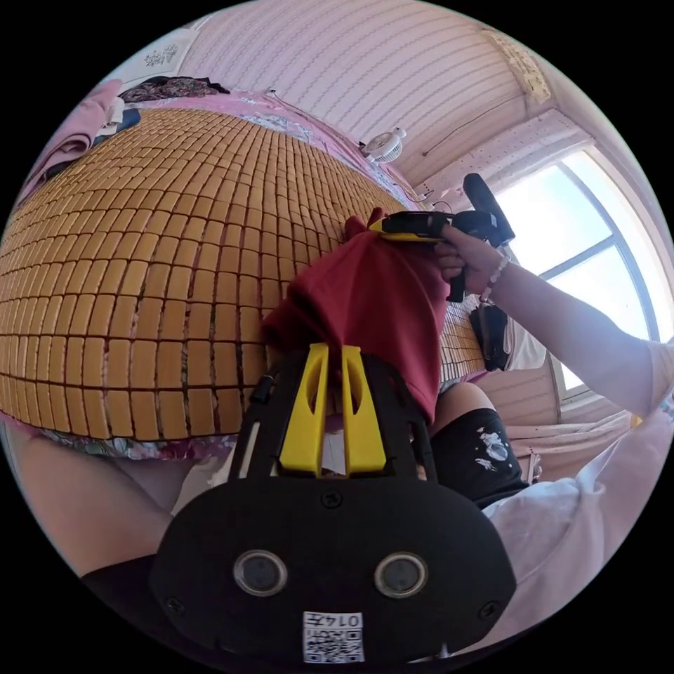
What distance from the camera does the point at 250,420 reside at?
0.235ft

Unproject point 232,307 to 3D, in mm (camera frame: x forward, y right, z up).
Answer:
(159, -95, 32)

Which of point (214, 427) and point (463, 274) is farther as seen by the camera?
point (463, 274)

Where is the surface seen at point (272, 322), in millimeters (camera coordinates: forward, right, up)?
(162, -57, 18)

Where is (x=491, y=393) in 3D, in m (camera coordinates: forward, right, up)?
(1.241, 1.191, -0.387)

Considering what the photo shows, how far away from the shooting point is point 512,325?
522 mm

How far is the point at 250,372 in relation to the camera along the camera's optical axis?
15.2 centimetres

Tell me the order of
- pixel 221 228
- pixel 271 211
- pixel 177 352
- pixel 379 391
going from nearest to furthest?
pixel 379 391 → pixel 177 352 → pixel 221 228 → pixel 271 211

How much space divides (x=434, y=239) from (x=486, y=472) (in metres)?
0.337

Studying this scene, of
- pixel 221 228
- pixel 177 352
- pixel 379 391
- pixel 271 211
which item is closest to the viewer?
pixel 379 391

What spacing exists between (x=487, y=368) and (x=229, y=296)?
831mm

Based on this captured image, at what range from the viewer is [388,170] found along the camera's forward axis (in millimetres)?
1038

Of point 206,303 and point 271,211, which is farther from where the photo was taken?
point 271,211

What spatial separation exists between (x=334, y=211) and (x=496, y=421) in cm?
52.0

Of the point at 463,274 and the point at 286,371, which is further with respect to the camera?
the point at 463,274

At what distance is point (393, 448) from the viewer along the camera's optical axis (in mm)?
64

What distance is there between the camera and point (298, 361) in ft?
0.339

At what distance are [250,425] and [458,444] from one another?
0.347 metres

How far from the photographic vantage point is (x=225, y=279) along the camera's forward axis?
0.531 ft

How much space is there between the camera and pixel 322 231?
0.924 ft

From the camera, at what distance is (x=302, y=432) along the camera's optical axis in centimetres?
7.0

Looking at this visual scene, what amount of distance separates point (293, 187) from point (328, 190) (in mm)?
123

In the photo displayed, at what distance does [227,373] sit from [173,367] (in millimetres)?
44
